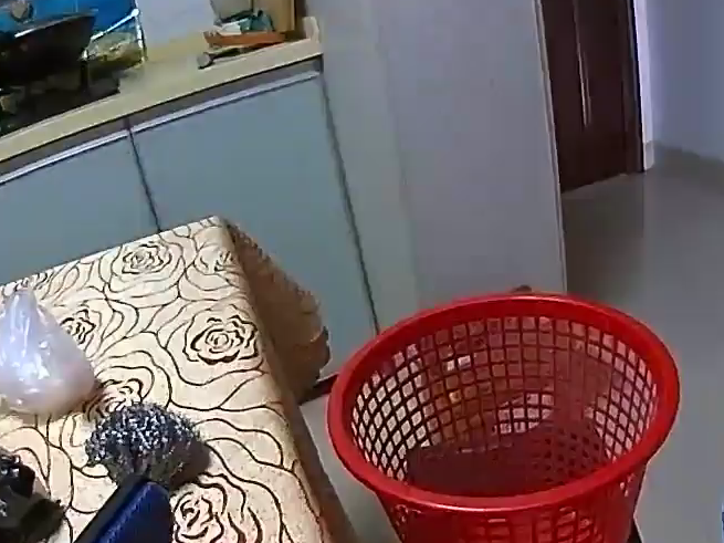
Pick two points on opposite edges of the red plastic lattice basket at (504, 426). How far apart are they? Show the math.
True size ≈ 19.1 cm
Edges: (331, 396), (635, 506)
Size in the image = √((635 - 331)² + (506 - 396)²) = 323 px
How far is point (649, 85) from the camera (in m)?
2.44
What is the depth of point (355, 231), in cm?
142.5
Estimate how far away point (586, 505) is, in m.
0.34
